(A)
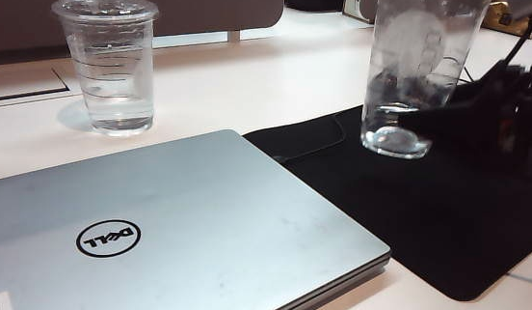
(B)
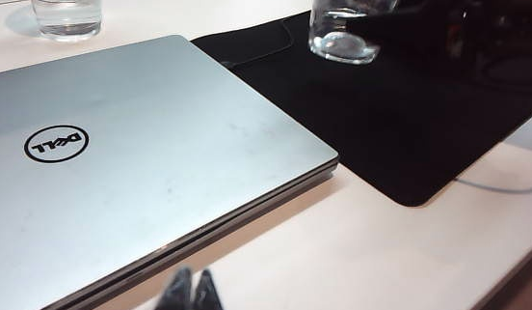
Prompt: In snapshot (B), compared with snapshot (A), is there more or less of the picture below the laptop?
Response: more

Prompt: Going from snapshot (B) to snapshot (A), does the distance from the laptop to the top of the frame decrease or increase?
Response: increase

